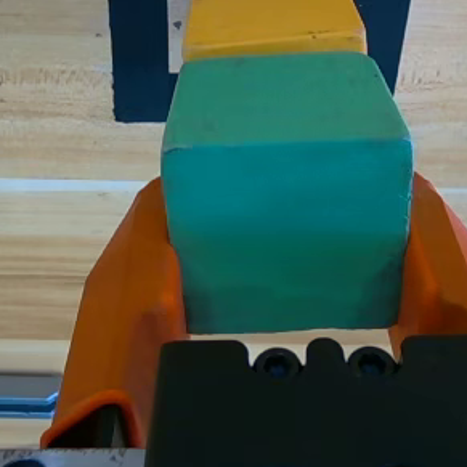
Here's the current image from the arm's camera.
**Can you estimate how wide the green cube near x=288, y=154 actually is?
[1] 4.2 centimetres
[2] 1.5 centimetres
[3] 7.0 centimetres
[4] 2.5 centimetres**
[1] 4.2 centimetres

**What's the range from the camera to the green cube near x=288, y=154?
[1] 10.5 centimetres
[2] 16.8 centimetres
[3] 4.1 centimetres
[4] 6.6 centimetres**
[1] 10.5 centimetres

